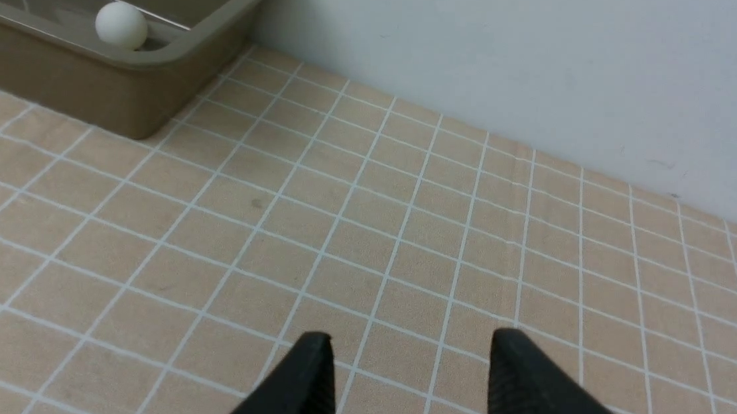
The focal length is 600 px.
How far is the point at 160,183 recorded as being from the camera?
0.436 meters

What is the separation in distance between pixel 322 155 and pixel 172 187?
4.88 inches

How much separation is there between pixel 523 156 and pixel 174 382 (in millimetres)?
380

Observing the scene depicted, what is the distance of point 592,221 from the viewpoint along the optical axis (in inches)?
20.67

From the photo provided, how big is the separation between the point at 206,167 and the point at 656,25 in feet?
1.241

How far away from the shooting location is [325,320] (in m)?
0.383

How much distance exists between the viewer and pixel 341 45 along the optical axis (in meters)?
0.581

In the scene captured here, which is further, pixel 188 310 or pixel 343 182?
pixel 343 182

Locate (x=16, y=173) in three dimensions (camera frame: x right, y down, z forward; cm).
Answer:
(-23.3, -2.2, 41.3)

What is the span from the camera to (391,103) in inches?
22.97

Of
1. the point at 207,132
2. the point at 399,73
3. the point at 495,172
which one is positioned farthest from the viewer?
the point at 399,73

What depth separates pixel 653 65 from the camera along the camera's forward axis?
0.510 meters

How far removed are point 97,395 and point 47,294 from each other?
0.243 ft

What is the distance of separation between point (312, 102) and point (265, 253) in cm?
19.2

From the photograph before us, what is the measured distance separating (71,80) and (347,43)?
9.83 inches

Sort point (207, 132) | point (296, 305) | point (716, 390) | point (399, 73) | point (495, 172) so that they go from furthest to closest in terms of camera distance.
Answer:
point (399, 73)
point (495, 172)
point (207, 132)
point (716, 390)
point (296, 305)

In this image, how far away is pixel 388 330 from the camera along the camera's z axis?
1.273ft

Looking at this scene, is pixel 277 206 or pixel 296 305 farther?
pixel 277 206

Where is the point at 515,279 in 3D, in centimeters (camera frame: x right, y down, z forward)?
(11.1, 5.5, 45.0)

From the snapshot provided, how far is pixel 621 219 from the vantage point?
538 millimetres

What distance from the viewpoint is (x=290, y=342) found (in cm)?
36.6

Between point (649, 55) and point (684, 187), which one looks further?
point (684, 187)

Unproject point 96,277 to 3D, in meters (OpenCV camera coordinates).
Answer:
(-0.162, 0.043, 0.368)
